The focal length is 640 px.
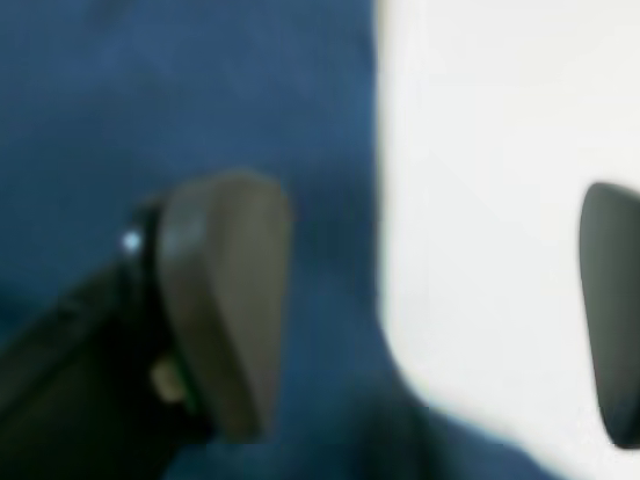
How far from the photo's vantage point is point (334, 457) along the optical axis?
168 mm

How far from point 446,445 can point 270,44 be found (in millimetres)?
123

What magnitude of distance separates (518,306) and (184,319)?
112mm

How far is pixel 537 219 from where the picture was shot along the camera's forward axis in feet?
0.57

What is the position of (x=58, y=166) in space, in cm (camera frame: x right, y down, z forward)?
(-6.5, -1.8, 17.7)

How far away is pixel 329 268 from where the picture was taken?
177mm

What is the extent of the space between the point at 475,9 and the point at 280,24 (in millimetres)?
57

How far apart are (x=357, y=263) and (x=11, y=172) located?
0.09 metres

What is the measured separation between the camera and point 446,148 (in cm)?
17.9

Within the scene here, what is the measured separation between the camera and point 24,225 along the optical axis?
0.574 feet

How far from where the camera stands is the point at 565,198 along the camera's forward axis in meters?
0.17

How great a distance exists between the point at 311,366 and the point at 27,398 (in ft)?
0.35

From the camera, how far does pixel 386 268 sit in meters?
0.17

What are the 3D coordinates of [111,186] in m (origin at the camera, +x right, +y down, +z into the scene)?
(-0.051, -0.013, 0.175)

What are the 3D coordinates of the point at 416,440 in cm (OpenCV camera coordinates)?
(2.6, 5.3, 16.5)

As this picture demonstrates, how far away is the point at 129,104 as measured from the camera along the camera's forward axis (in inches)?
7.03

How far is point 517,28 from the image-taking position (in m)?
0.18

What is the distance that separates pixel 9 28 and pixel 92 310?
5.81 inches
